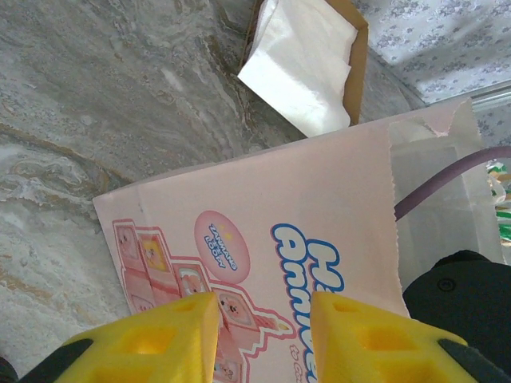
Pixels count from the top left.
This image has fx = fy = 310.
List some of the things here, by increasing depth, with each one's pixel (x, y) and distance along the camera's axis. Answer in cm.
pink paper bag: [265, 230]; 15.0 cm
white paper napkin: [297, 63]; 44.6 cm
brown cardboard box: [353, 95]; 54.6 cm

